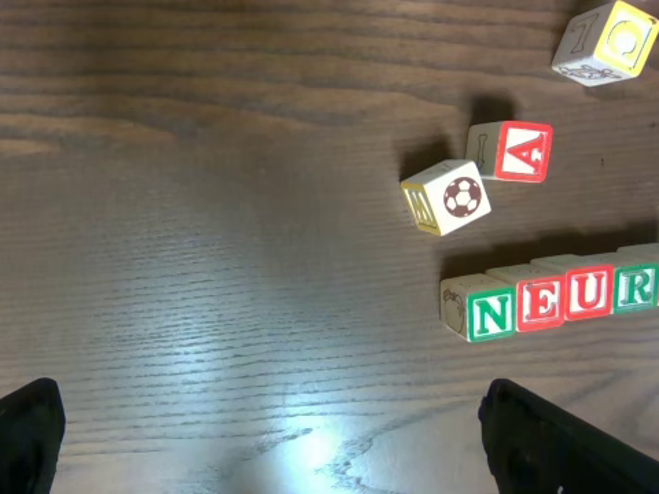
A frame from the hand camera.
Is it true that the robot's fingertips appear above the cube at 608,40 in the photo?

No.

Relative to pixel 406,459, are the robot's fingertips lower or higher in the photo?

The robot's fingertips are higher in the photo.

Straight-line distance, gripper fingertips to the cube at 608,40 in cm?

26.1 centimeters in a straight line.

